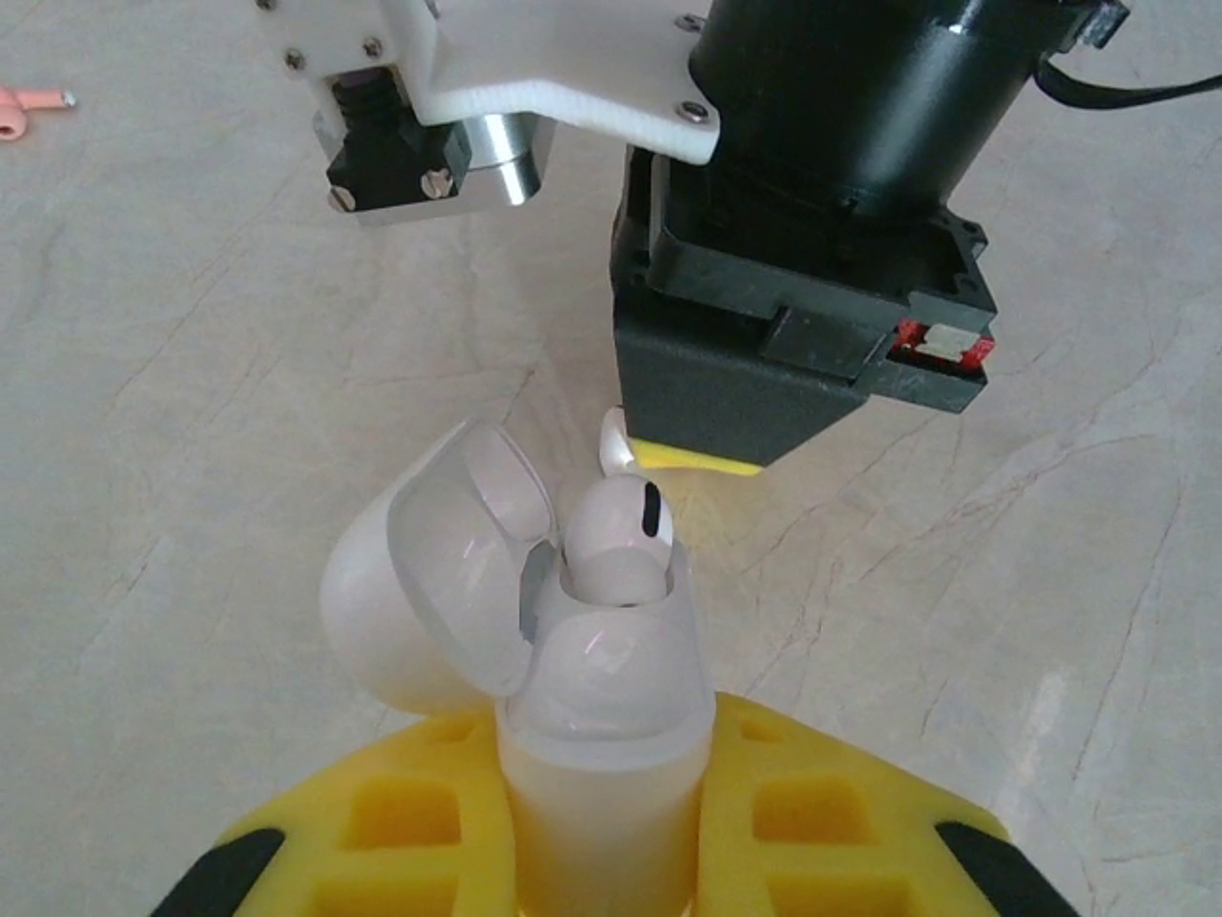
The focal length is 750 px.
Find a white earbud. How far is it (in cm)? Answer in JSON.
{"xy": [621, 526], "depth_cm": 9.3}
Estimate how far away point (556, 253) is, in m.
0.258
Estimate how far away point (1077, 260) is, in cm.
26.3
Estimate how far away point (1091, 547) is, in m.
0.217
